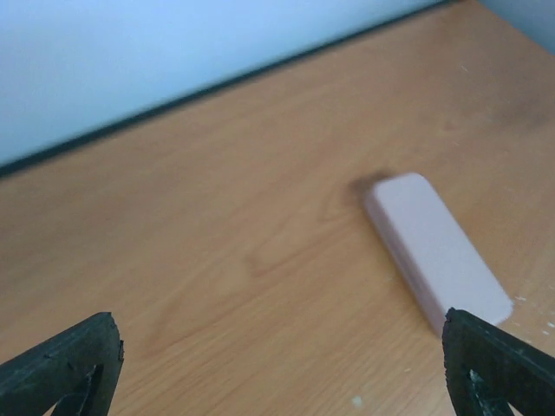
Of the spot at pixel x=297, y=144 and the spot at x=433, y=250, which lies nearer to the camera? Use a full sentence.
Between the spot at pixel x=297, y=144 and the spot at x=433, y=250, the lens is nearest to the spot at x=433, y=250.

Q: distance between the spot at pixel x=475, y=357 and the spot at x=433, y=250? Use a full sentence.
Going straight from the spot at pixel x=475, y=357 to the spot at x=433, y=250 covers 0.260 metres.

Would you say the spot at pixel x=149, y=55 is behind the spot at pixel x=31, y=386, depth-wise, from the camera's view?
yes

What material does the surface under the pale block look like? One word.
Wood

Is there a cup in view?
No, there's no cup.

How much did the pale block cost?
Can't tell from the photo.

